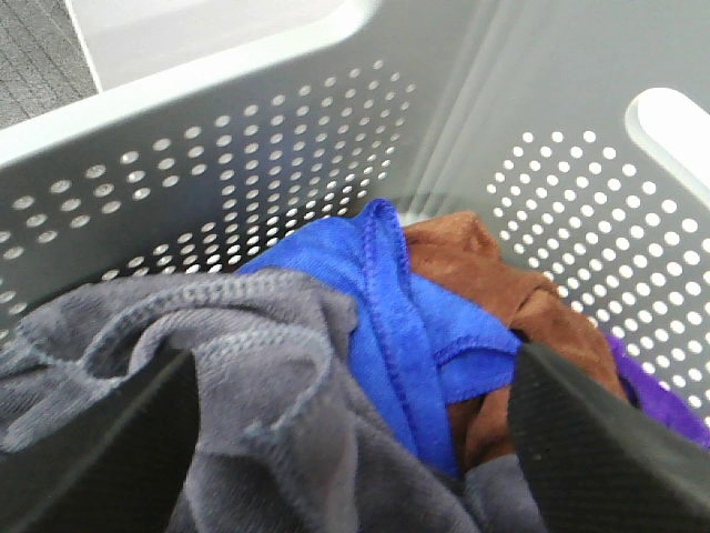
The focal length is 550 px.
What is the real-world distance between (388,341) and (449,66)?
0.378 ft

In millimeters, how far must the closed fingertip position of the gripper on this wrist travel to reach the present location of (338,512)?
31

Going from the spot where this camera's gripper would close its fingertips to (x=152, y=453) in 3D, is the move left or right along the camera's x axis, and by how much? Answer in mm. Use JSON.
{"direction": "left", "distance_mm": 35}

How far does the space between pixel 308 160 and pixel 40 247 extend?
0.10m

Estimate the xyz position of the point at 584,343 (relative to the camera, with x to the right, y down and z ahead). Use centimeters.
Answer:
(9.8, 4.3, 23.4)

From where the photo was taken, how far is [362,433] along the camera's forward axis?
17.2cm

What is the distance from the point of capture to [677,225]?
218mm

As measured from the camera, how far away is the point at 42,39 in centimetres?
128.8

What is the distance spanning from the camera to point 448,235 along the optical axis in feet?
0.90

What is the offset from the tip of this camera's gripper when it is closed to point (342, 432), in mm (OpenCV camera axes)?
(-2, 13, 9)

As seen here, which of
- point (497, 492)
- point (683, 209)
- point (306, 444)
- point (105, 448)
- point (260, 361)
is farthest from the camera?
point (683, 209)

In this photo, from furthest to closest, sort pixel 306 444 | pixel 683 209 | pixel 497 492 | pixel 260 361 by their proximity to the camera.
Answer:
pixel 683 209 > pixel 497 492 > pixel 260 361 > pixel 306 444

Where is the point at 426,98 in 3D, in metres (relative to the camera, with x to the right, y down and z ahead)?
(0.032, -0.062, 0.238)

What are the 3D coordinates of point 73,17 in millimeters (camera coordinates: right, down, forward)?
(-123, -99, 244)

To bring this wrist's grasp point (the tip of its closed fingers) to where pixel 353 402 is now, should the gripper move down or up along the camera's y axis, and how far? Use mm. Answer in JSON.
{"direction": "down", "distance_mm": 20}

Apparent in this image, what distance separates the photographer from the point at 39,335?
0.596 ft

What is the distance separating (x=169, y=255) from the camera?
0.738 feet

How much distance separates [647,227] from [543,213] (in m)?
0.05

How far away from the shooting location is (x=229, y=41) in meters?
0.30

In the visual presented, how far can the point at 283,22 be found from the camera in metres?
0.31

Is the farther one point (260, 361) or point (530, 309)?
point (530, 309)

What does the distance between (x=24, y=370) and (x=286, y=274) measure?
11.6cm

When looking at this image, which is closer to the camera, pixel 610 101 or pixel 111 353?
pixel 111 353

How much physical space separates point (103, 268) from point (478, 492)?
15.4cm

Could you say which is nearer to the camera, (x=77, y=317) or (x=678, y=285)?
(x=77, y=317)

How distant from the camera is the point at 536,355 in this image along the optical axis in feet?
0.36

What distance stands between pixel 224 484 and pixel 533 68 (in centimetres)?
19.2
